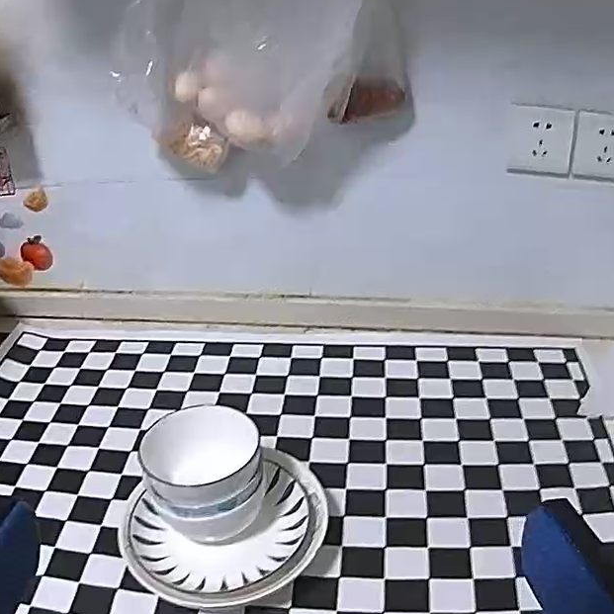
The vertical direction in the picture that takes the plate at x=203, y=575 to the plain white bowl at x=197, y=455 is up.
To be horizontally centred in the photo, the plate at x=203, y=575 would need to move right.
